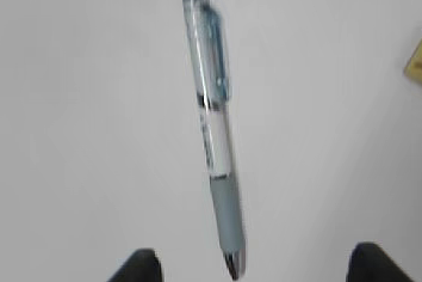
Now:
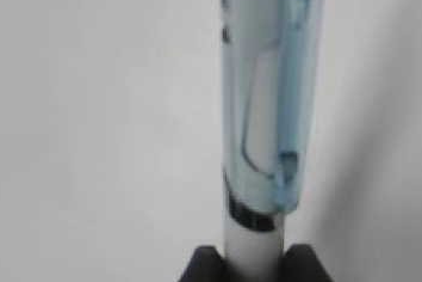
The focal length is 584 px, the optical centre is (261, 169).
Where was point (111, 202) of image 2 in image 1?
[93, 97]
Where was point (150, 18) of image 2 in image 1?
out of view
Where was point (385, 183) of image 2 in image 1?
[285, 81]
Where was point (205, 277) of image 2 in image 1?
on the gripper
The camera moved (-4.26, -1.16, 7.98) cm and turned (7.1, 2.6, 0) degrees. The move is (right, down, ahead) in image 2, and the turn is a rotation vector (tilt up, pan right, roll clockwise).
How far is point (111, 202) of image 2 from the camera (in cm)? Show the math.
Match in image 1: (93, 97)
Lens distortion: small
Without the rotation = (93, 97) rotated by (-7.1, -2.6, 0) degrees = (65, 169)
Shift in x = 65 − 111 = -46 px
Pixels from centre = 65 − 261 = -196 px
Depth = (focal length × move right − pixels from centre × move ahead) ÷ shift = (584 × (-4.26) − (-196) × 7.98) ÷ (-46) = (-2487.84 − (-1564.08)) ÷ (-46) = -923.76 ÷ (-46) = 20.1 cm
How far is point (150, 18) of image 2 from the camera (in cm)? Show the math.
Match in image 1: out of view, so can't triangulate
Depth by eye ≈ 19.7 cm
